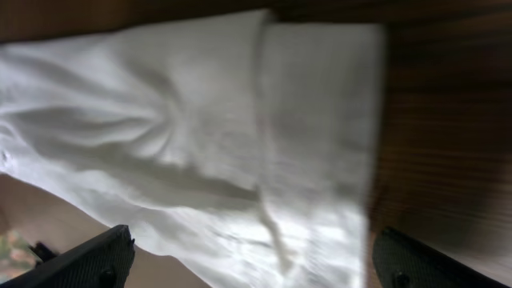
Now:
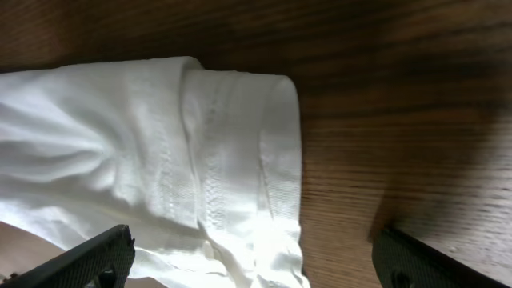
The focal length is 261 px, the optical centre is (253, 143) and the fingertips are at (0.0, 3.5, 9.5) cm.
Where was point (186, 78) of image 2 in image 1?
[265, 32]
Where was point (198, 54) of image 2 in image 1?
[277, 6]
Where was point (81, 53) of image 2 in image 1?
[148, 12]
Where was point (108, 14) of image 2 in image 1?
out of view
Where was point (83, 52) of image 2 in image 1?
[151, 11]
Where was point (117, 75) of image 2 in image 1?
[187, 34]
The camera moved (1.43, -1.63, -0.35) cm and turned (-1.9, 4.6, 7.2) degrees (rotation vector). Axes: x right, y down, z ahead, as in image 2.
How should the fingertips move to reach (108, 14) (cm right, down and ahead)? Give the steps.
Same point in image 1: out of view, so can't triangulate
Estimated depth: about 11.1 cm
Right of the camera: about -6.3 cm
Down from the camera: about -5.6 cm
From the fingertips = (right, down, depth) - fingertips = (-6.3, -5.6, 11.1) - (0.0, 3.5, 9.5) = (-6.3, -9.1, 1.6) cm
Between the fingers? no
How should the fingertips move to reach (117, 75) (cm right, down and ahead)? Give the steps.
Same point in image 1: (187, 34)
Lens distortion: small
With the camera's turn undone = (187, 34) rotated by (1.9, -4.6, -7.2) degrees = (149, 32)
Disparity in y = 32 - 75 = -43 px
Pixels from centre = 32 - 143 = -111 px
Depth = (focal length * move down - pixels from centre * move ahead) / disparity = (261 * (-1.63) - (-111) * (-0.35)) / (-43) = (-425.43 - 38.85) / (-43) = -464.28 / (-43) = 10.8 cm
Right of the camera = (x - centre x) * depth / focal length = (117 - 253) * 10.8 / 261 = -5.6 cm
Down from the camera = (y - centre y) * depth / focal length = (75 - 143) * 10.8 / 261 = -2.8 cm
From the fingertips = (right, down, depth) - fingertips = (-5.6, -2.8, 10.8) - (0.0, 3.5, 9.5) = (-5.6, -6.3, 1.3) cm
Between the fingers? no
